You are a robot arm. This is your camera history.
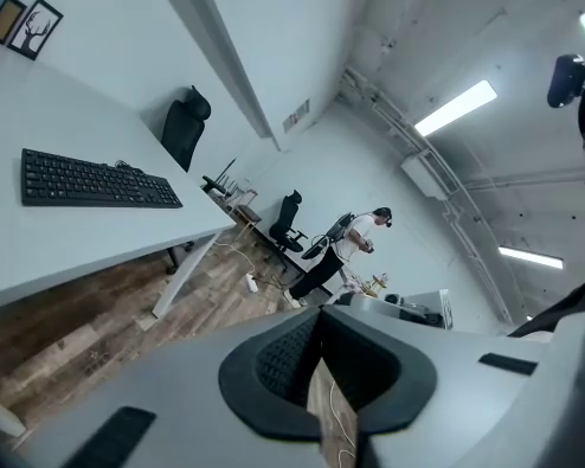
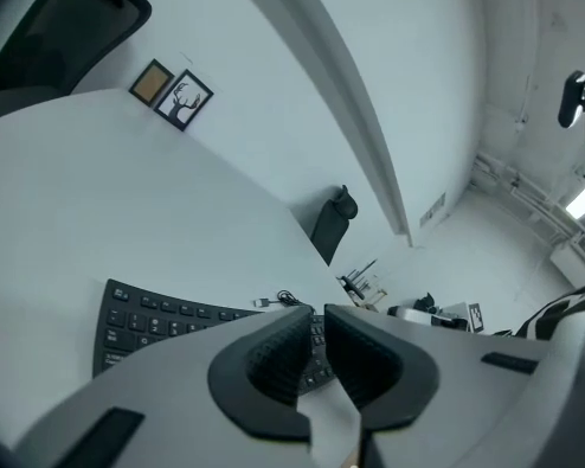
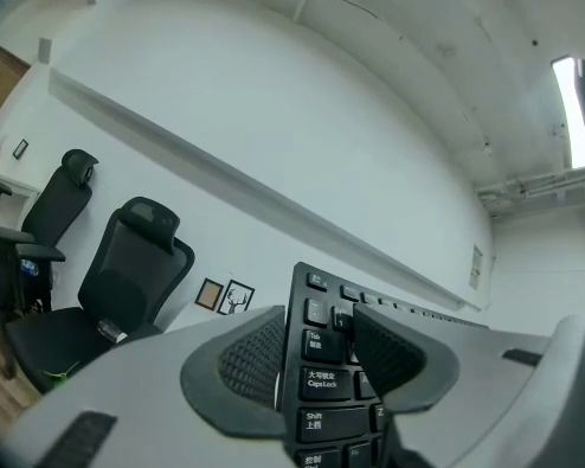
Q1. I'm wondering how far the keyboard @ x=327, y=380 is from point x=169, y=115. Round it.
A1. 3 ft

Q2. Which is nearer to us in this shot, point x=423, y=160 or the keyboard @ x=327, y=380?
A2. The keyboard @ x=327, y=380

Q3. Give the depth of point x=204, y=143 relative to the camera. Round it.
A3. 2 ft

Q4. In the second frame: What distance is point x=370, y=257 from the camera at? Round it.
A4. 7 ft

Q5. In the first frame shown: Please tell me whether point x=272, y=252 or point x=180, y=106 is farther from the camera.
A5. Point x=272, y=252

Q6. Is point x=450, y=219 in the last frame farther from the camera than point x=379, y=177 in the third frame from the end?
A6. No

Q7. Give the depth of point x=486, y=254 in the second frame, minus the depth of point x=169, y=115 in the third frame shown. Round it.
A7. 4 ft

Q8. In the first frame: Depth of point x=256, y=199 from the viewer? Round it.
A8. 11 ft

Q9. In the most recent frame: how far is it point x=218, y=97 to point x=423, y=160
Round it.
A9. 4 ft

